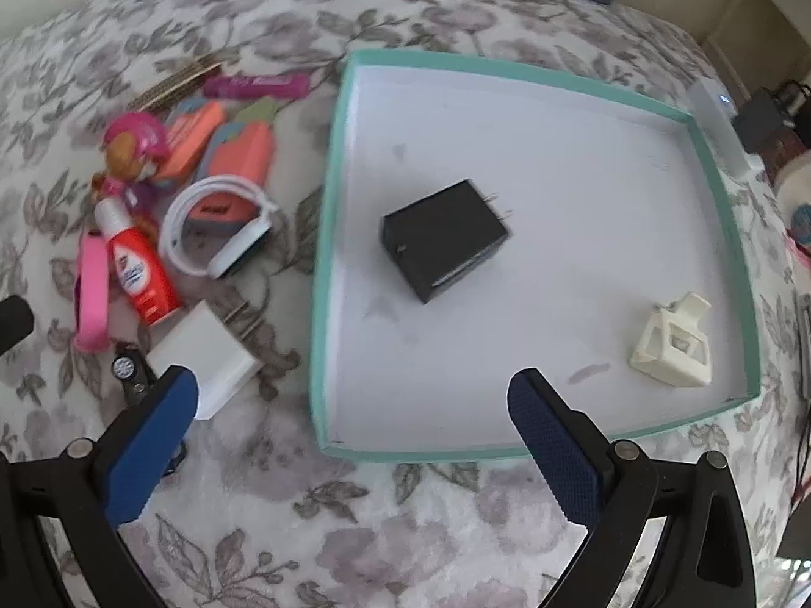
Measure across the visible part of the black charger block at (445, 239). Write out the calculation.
Physical size ≈ 4.2 cm
Edge pixels: (416, 200), (469, 271)
Size in the image = √((469 − 416)² + (271 − 200)²) = 89 px
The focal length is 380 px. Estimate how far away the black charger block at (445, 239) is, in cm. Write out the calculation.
Depth = focal length × physical size / size in the image = 380 × 4.2 / 89 = 17.9 cm
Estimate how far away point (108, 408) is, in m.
0.17
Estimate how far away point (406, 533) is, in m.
0.15
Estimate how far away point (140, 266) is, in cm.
17.6
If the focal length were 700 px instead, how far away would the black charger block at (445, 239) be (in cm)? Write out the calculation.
Depth = focal length × physical size / size in the image = 700 × 4.2 / 89 = 33.0 cm
